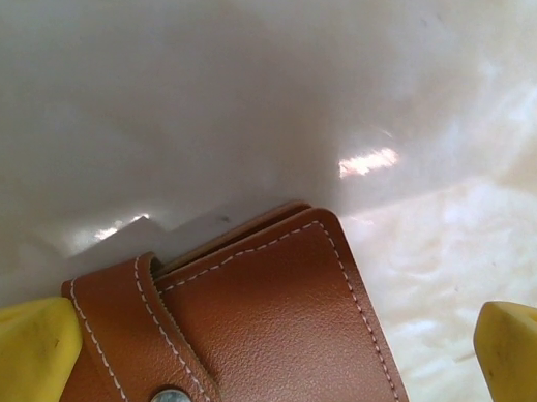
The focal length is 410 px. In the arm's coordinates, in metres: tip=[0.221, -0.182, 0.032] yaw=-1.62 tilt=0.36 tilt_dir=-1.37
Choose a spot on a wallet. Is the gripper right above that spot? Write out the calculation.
Wallet: pixel (256, 322)
Going straight down, the gripper lands at: (275, 319)
Error right in the image ≈ -0.004 m
Error up in the image ≈ 0.000 m
Image right, in the arm's axes = (cos(yaw), sin(yaw)) = (cos(-1.62), sin(-1.62)) = (-0.049, -0.999)
Image up, in the arm's axes = (-sin(yaw), cos(yaw)) = (0.999, -0.049)
Move = error right × image right + error up × image up = -0.004 × (-0.049, -0.999) + 0.000 × (0.999, -0.049) = (0.000, 0.004) m
New position = tip + move = (0.221, -0.182) + (0.000, 0.004) = (0.221, -0.178) m
Distance to move = √(0.000² + 0.004²) = 0.004 m
Lined up (within 0.02 m)? 0.004 < 0.02, so yes
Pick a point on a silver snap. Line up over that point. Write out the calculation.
Silver snap: pixel (180, 400)
Going straight down, the gripper lands at: (275, 319)
Error right in the image ≈ -0.022 m
Error up in the image ≈ -0.012 m
Image right, in the arm's axes = (cos(yaw), sin(yaw)) = (cos(-1.62), sin(-1.62)) = (-0.049, -0.999)
Image up, in the arm's axes = (-sin(yaw), cos(yaw)) = (0.999, -0.049)
Move = error right × image right + error up × image up = -0.022 × (-0.049, -0.999) + (-0.012) × (0.999, -0.049) = (-0.011, 0.023) m
New position = tip + move = (0.221, -0.182) + (-0.011, 0.023) = (0.210, -0.159) m
Distance to move = √((-0.011)² + 0.023²) = 0.025 m
Lined up before the move (within 0.02 m)? 0.025 ≥ 0.02, so no
